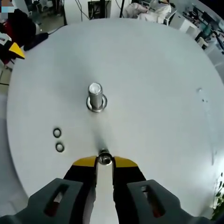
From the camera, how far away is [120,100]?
194 millimetres

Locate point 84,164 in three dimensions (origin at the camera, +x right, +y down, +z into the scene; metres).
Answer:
(-0.024, 0.049, 0.079)

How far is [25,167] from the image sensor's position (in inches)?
5.10

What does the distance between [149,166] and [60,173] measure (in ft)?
0.572

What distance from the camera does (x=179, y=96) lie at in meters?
0.219

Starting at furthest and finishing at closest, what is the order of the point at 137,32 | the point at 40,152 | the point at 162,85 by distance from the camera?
the point at 137,32
the point at 162,85
the point at 40,152

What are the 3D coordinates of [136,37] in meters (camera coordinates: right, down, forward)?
(0.092, -0.257, 0.267)

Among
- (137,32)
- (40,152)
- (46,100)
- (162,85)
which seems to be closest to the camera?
(40,152)

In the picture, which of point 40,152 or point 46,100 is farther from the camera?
point 46,100

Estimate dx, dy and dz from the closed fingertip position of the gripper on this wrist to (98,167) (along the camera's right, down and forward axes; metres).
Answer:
(-0.012, 0.035, 0.033)

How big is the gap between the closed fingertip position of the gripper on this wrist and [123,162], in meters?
0.043

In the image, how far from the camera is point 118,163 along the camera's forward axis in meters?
0.089

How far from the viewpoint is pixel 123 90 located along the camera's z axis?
7.91 inches

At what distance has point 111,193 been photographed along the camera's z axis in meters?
0.144

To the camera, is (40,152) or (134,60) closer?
(40,152)

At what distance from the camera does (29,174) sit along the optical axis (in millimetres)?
127

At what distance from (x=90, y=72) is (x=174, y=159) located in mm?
274

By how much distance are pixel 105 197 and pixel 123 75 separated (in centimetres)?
26.0

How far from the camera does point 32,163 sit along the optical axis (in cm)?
13.7

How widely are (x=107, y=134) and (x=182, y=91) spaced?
240 mm

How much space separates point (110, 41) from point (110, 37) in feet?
0.088

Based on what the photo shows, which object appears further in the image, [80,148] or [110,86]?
[110,86]

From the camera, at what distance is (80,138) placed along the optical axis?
0.166 m

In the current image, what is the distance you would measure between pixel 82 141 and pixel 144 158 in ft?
0.402

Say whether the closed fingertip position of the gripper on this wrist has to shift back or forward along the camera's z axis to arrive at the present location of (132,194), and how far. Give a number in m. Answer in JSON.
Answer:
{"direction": "back", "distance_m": 0.080}

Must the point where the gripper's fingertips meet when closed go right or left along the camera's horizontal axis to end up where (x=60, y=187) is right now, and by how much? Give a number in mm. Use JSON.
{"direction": "left", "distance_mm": 22}

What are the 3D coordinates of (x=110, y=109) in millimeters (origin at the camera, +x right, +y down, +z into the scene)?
(-2, -5, 187)
